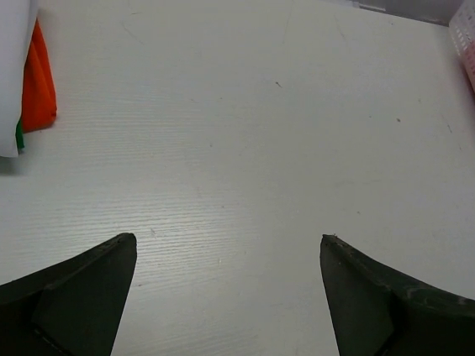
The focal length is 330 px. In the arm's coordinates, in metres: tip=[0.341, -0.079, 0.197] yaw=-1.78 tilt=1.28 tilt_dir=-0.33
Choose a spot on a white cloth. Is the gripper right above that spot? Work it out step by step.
White cloth: at (4, 21)
Spot straight below the gripper: (162, 289)
Gap right in the picture ≈ -0.154 m
Gap up in the picture ≈ 0.193 m
Picture right, in the arm's axes = (cos(yaw), sin(yaw)) = (cos(-1.78), sin(-1.78)) = (-0.208, -0.978)
Picture up, in the arm's axes = (-sin(yaw), cos(yaw)) = (0.978, -0.208)
Move = gap right × picture right + gap up × picture up = -0.154 × (-0.208, -0.978) + 0.193 × (0.978, -0.208) = (0.221, 0.110) m
Goal = tip + move = (0.341, -0.079) + (0.221, 0.110) = (0.562, 0.031) m
Length of the move = √(0.221² + 0.110²) = 0.247 m
Lined up (within 0.02 m)? 0.247 ≥ 0.02, so no
